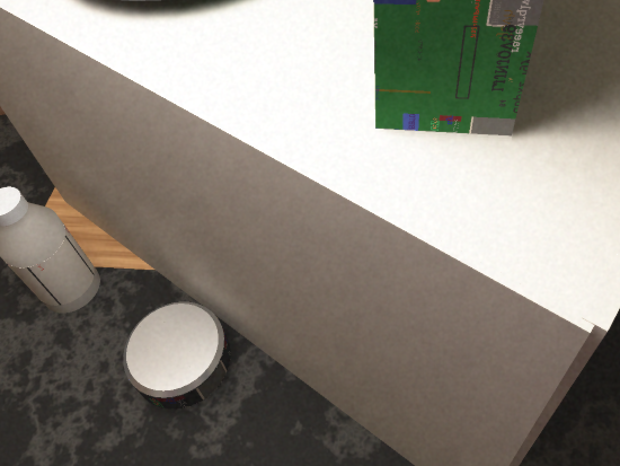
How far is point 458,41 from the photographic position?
21.4 centimetres

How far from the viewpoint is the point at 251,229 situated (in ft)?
1.093

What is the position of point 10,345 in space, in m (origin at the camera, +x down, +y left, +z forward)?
(0.103, 0.275, 0.551)

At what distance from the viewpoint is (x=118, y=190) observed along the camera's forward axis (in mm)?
464

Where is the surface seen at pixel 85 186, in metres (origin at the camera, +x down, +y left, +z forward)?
(-0.042, 0.204, 0.533)

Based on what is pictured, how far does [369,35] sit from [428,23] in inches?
3.72

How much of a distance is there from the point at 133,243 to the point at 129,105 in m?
0.262

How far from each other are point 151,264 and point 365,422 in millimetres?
257

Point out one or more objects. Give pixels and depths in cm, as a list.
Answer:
- can [177,355]: 48.9 cm
- bottle [41,251]: 49.2 cm

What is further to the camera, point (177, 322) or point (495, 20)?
point (177, 322)

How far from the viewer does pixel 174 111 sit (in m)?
0.289

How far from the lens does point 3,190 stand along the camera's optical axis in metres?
0.478

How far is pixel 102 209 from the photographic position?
55.2 cm

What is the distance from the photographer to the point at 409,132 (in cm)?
25.6

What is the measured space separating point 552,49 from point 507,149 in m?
0.074

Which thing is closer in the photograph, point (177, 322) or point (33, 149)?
point (177, 322)

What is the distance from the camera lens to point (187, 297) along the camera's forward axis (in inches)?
22.11
